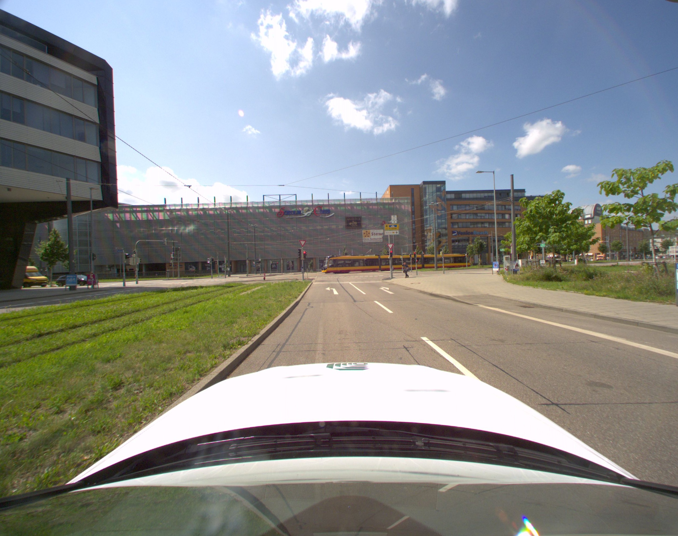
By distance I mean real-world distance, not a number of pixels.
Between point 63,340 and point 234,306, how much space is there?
14.9ft

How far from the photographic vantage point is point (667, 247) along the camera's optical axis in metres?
71.8

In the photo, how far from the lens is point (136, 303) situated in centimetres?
1075

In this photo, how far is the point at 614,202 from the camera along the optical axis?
11.6 metres

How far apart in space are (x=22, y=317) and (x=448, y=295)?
16.7 metres

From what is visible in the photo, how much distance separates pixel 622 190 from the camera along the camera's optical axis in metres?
10.9

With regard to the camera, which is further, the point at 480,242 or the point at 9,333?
the point at 480,242

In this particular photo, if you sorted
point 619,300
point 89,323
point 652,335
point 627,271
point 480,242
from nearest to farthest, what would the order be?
point 652,335, point 89,323, point 619,300, point 627,271, point 480,242

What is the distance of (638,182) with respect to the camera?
10379mm

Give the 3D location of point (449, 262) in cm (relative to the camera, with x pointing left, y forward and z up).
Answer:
(-2466, 5919, 82)

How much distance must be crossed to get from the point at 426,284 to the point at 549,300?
9.21m

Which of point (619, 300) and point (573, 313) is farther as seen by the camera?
point (619, 300)

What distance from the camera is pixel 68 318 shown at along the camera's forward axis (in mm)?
7850

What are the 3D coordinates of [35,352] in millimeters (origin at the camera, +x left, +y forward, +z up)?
(5581, 4594, -1530)

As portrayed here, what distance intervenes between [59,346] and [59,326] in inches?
97.6

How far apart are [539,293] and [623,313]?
4323mm

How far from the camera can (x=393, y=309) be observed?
9002mm

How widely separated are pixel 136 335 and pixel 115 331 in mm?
1072

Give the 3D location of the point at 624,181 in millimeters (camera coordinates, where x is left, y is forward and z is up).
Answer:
(-11521, 10404, 3430)

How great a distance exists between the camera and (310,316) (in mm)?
7935

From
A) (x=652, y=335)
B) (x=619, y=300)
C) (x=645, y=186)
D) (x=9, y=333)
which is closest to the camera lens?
(x=652, y=335)

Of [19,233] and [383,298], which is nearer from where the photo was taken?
[383,298]

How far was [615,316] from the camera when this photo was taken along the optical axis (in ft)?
21.9
